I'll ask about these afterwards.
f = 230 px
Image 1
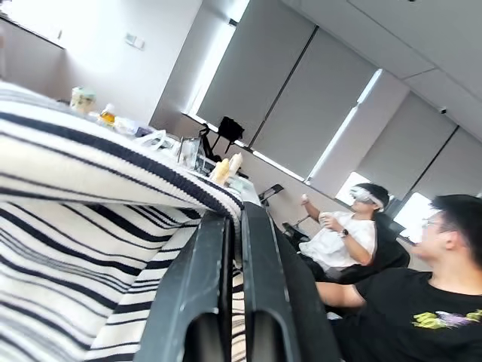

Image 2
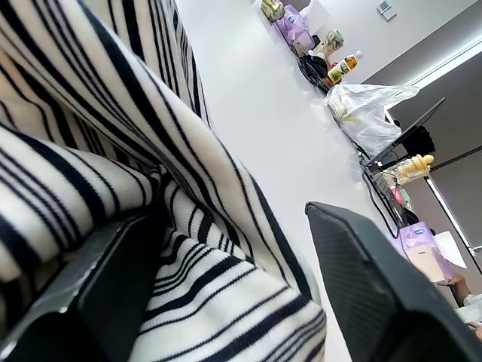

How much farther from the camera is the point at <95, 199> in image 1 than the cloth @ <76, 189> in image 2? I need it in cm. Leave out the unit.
2.2

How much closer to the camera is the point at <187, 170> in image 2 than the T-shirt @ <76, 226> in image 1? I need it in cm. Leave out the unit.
4.0

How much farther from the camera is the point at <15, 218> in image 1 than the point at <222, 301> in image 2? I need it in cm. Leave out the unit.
4.8

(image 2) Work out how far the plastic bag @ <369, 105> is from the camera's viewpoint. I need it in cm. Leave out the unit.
69.2

